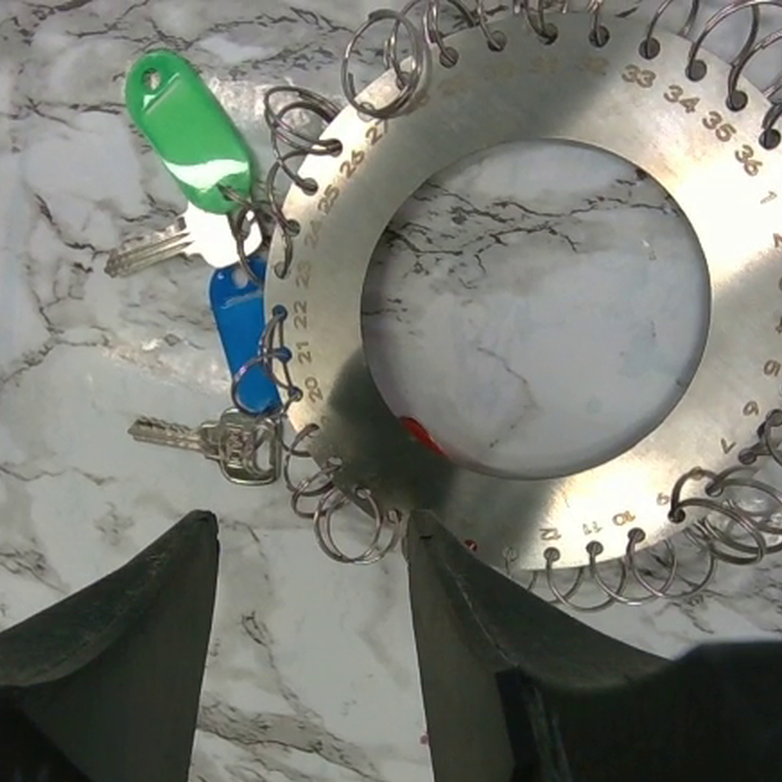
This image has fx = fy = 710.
Operator: So the gripper opens to 2 inches. Is the green key at pixel (196, 139) too wide for it?
Options: No | Yes
Robot: No
Operator: I need the image direction: is the green key at pixel (196, 139) up or down from the blue key at pixel (235, 296) in this shot?
Options: up | down
Robot: up
Operator: Does the green key at pixel (196, 139) need moving right or left to be centred horizontally in the frame?
Options: right | left
Robot: right
Operator: In this wrist photo, which way must the blue key at pixel (235, 296) be shifted sideways to sit at the horizontal centre?
Options: left | right
Robot: right
